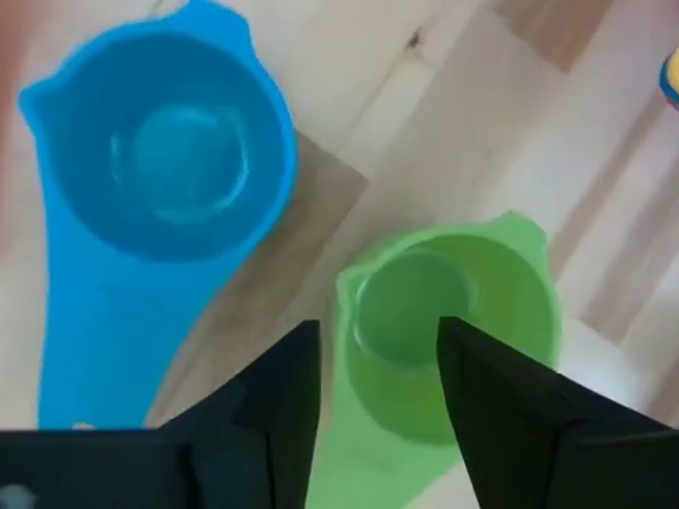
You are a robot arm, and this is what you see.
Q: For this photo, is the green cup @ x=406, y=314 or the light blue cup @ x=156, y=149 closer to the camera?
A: light blue cup
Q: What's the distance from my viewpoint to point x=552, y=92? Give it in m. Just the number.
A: 0.169
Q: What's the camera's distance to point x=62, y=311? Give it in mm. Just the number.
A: 124
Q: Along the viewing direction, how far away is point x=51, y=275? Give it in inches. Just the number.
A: 4.7
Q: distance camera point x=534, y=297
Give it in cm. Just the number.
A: 14.5
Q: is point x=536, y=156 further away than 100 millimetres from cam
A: Yes
